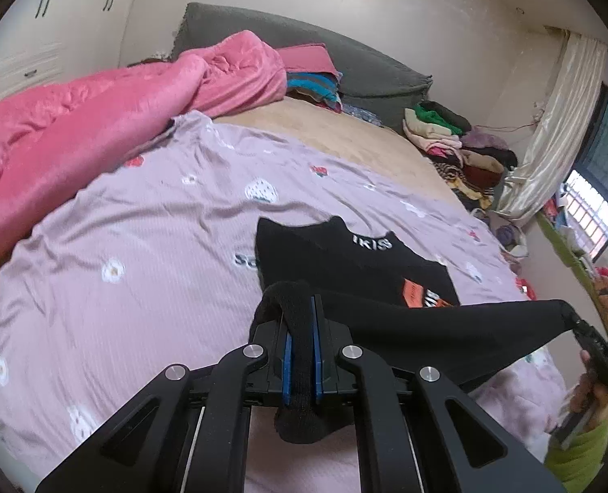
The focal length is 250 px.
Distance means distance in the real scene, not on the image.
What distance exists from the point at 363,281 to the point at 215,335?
21.8 centimetres

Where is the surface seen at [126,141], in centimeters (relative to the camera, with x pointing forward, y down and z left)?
(37.1, -20.8, 35.2)

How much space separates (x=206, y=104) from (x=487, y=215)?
1.97 m

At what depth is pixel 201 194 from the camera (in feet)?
1.32

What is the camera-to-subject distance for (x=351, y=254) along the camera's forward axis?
1.318ft

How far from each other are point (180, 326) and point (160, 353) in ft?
0.13

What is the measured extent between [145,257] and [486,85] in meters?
3.00

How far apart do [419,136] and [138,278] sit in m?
1.93

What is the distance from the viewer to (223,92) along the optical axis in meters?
0.75

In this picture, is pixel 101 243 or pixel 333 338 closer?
pixel 333 338

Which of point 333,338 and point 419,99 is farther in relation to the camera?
point 419,99

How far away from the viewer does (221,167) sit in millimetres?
460

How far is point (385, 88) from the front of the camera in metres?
1.68

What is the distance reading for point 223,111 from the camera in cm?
75.8

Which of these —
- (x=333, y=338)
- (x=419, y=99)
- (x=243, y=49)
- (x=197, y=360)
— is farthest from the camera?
(x=419, y=99)

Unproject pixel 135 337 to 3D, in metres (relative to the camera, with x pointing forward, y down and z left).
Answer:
(0.202, 0.094, 0.172)

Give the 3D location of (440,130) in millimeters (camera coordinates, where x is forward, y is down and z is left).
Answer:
(1471, -837, -988)

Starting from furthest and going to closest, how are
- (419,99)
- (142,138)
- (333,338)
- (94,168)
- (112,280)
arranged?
(419,99) → (142,138) → (94,168) → (112,280) → (333,338)

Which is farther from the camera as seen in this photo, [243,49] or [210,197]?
[243,49]

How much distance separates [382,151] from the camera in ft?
3.69

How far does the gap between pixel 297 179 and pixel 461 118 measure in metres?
1.79

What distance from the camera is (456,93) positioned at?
1755mm

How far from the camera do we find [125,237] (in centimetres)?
28.0
